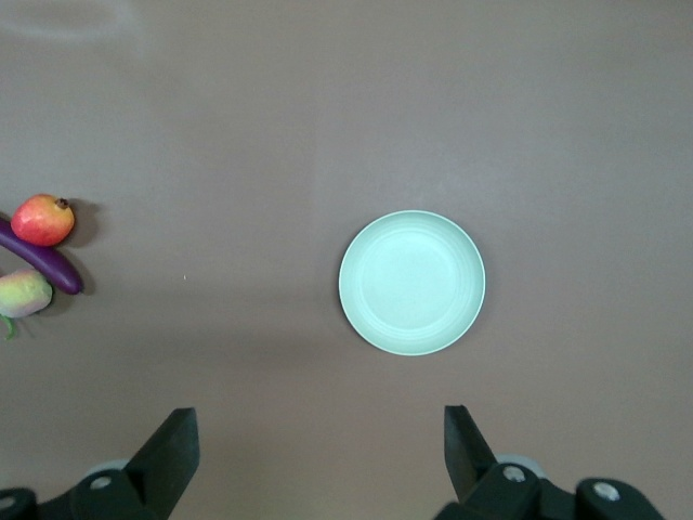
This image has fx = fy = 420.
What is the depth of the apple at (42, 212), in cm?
64.2
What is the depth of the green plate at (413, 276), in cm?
65.2
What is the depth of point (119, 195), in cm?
67.6
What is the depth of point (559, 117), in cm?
63.9
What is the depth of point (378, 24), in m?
0.64
